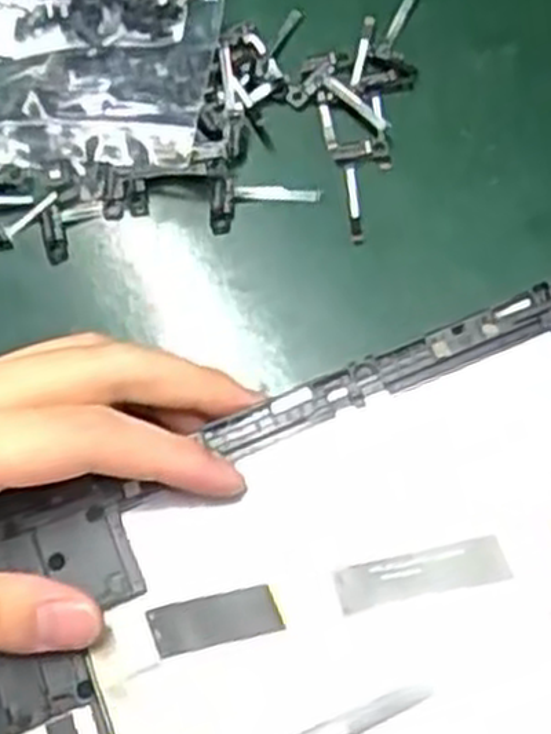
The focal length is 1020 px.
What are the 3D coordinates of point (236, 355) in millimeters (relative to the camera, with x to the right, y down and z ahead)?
(-13, -4, 334)

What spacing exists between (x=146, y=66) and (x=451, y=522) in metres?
0.190

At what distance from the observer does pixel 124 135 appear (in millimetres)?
329

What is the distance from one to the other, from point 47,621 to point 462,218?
179 mm

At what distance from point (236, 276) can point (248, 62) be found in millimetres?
78

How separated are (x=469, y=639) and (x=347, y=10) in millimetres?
221

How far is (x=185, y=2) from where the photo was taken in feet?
1.190

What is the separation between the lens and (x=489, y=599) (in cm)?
26.9

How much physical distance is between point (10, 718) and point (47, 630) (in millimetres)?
29

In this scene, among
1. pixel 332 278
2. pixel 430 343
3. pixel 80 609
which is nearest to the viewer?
pixel 80 609

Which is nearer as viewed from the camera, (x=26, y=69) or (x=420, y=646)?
(x=420, y=646)

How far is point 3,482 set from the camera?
0.860 ft

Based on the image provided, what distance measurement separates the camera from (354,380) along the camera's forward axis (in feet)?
0.958

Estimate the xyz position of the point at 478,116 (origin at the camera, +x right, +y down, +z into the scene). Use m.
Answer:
(0.070, -0.086, 0.348)

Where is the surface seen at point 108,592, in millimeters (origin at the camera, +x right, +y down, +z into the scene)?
(-44, 60, 276)

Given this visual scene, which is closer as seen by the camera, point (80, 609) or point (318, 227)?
point (80, 609)

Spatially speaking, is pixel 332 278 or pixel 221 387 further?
pixel 332 278

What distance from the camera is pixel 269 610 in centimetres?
27.2

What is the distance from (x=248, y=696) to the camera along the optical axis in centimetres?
26.5

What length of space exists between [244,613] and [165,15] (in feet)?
0.693

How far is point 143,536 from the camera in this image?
0.282m

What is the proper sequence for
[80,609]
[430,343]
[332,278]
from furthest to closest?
[332,278] → [430,343] → [80,609]

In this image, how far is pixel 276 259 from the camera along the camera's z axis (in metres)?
0.339
